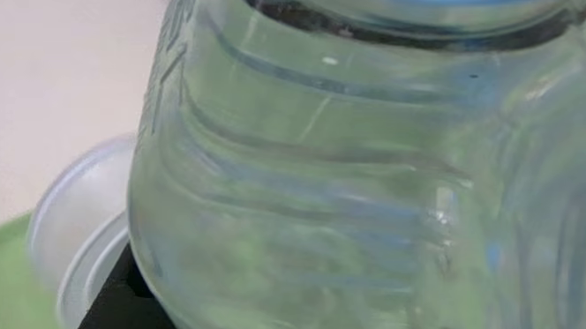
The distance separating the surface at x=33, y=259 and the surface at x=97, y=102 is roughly 20 centimetres.
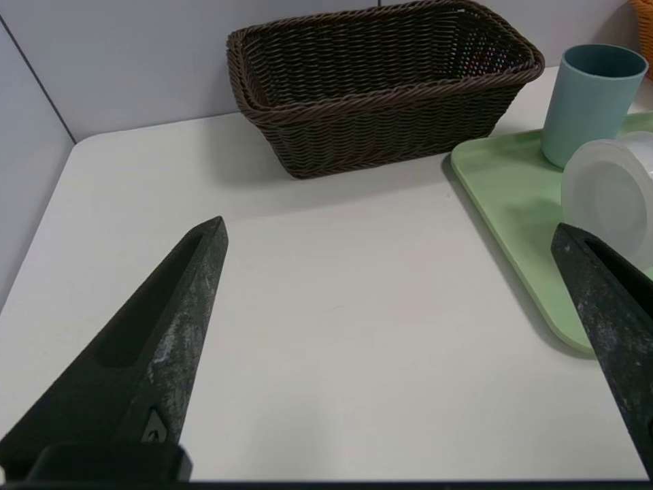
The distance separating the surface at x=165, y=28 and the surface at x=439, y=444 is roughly 50 centimetres.
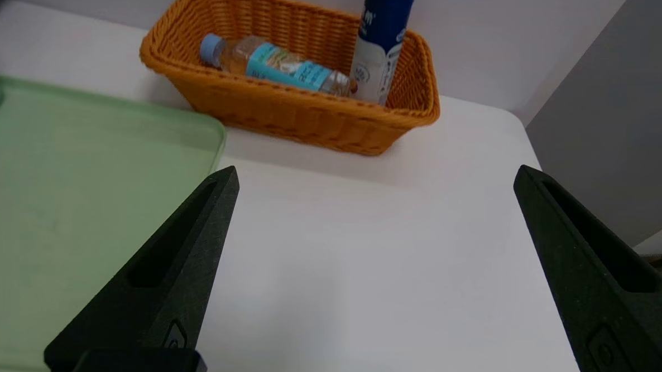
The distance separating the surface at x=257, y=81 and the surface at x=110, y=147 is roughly 16 centimetres.
